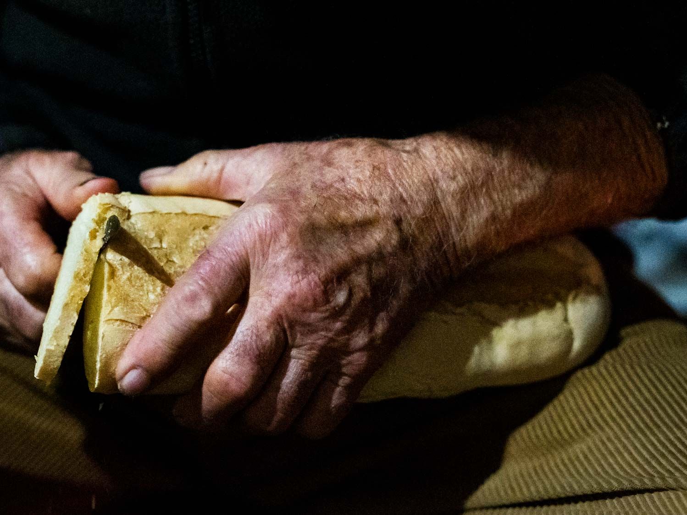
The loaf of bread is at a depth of 0.454 metres.
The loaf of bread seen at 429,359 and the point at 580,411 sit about 0.091 metres from each other.
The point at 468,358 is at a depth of 0.461 metres.
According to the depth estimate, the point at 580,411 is 0.480 metres from the camera.
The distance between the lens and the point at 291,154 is 0.441 metres.
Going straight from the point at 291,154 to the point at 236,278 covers 0.074 metres.
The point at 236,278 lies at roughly 0.402 metres from the camera.
